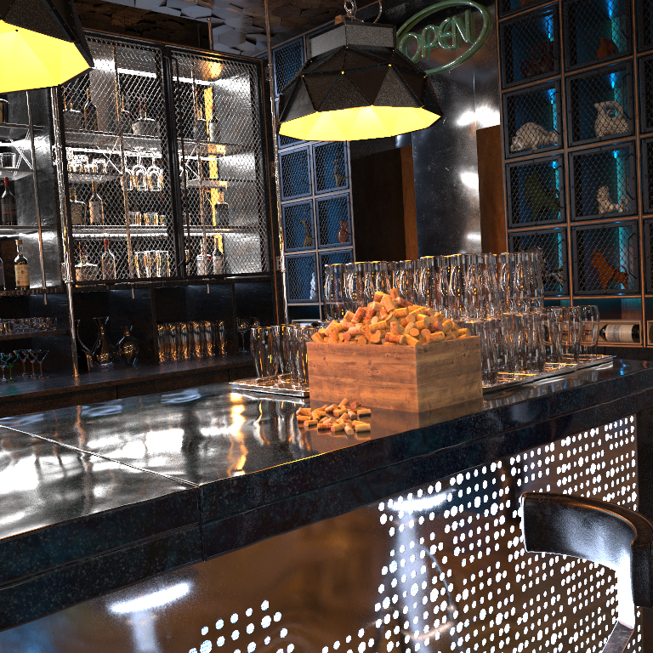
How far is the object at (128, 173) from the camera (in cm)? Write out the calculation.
Opposite edges: (128, 156), (128, 190)
Physical span ≈ 22.1 cm
Span in pixels = 190 − 156 = 34 px
Focal length ≈ 750 px
Distance from the camera = focal length × physical span ÷ span in pixels = 750 × 22.1 ÷ 34 = 487.5 cm
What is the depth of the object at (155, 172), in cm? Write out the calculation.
Opposite edges: (153, 158), (155, 191)
Physical span ≈ 22.6 cm
Span in pixels = √((155 − 153)² + (191 − 158)²) = 33 px
Distance from the camera = focal length × physical span ÷ span in pixels = 750 × 22.6 ÷ 33 = 513.6 cm
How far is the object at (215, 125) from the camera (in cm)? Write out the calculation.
Opposite edges: (212, 107), (215, 144)
Physical span ≈ 26.4 cm
Span in pixels = √((215 − 212)² + (144 − 107)²) = 37 px
Distance from the camera = focal length × physical span ÷ span in pixels = 750 × 26.4 ÷ 37 = 535.1 cm
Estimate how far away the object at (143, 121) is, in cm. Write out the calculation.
Opposite edges: (141, 97), (144, 137)
Physical span ≈ 26.2 cm
Span in pixels = √((144 − 141)² + (137 − 97)²) = 40 px
Distance from the camera = focal length × physical span ÷ span in pixels = 750 × 26.2 ÷ 40 = 491.2 cm
